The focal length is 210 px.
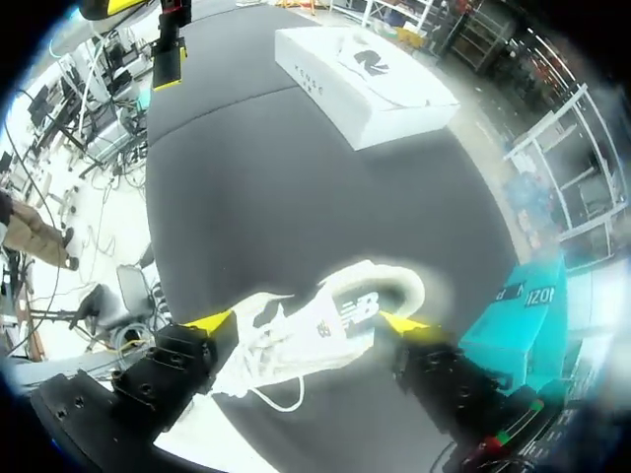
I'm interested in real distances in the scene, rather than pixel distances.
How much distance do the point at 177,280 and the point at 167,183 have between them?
17.1 cm

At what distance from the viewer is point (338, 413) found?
0.754 ft

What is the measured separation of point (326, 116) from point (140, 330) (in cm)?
116.2

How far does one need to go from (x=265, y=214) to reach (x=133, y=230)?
126.5cm

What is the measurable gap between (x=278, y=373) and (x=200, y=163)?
13.23 inches

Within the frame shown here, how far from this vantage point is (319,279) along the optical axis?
279 millimetres

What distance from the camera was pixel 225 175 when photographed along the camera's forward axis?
0.306 m

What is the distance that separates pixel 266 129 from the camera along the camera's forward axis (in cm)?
33.5

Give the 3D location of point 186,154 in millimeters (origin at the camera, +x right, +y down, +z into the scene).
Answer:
(-225, -155, 312)

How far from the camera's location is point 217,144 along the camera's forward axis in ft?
1.052

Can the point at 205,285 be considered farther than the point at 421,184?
No

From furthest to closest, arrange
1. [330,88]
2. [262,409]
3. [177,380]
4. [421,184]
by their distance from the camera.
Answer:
[421,184] > [330,88] > [262,409] > [177,380]

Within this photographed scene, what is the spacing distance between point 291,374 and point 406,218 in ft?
0.926

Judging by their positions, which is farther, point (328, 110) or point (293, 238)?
point (328, 110)

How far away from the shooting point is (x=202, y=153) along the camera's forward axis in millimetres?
314

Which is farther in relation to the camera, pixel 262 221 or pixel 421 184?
pixel 421 184

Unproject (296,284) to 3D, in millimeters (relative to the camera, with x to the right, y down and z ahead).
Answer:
(-17, 61, 275)

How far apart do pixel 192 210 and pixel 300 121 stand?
24.7cm

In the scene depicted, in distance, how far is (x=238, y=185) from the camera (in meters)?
0.303

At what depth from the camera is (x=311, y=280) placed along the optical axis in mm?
278

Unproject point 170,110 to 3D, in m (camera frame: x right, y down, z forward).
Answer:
(-0.329, -0.303, 0.341)

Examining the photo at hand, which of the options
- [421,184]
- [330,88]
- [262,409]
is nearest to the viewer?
[262,409]

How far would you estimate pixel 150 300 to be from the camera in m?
0.783
